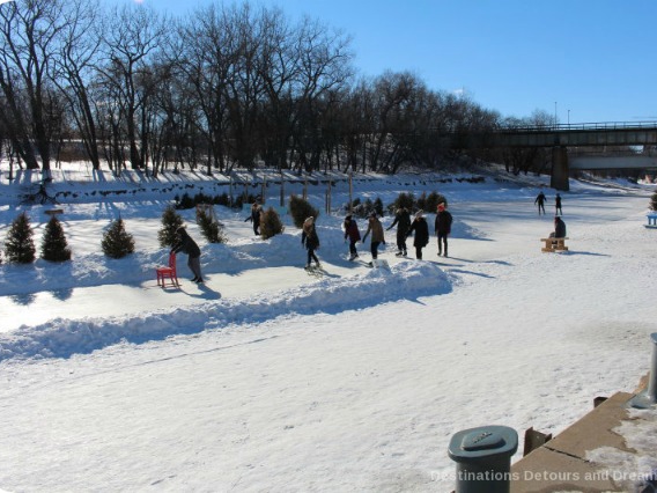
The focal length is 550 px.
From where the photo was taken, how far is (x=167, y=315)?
899cm

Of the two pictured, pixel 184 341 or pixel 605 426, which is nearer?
pixel 605 426

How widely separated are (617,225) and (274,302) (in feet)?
68.3

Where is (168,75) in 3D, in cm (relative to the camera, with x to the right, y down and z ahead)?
(-1397, -1489, 4859)

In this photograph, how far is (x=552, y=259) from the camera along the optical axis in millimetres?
15207

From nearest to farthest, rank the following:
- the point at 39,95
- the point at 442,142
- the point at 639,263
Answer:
1. the point at 639,263
2. the point at 39,95
3. the point at 442,142

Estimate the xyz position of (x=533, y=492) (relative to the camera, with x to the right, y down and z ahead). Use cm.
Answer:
(112, 134, 298)

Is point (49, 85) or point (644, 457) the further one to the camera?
point (49, 85)

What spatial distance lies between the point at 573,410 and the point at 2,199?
38399mm

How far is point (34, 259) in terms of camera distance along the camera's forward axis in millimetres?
14311

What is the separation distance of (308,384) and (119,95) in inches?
2013

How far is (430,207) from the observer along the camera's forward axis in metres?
26.1

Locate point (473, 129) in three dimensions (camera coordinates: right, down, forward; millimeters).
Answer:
(18736, -15155, 70862)

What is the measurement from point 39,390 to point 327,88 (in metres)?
56.7

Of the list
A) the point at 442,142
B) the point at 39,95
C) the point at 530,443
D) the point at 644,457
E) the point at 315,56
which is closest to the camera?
the point at 644,457

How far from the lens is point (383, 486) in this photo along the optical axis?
4003 mm

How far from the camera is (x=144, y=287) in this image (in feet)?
41.7

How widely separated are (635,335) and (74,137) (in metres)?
66.3

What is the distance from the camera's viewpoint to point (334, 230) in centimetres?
1856

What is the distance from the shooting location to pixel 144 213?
3234 centimetres

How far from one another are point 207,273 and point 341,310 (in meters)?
5.50

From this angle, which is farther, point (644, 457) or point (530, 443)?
point (530, 443)

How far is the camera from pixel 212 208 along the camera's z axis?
24.5 m
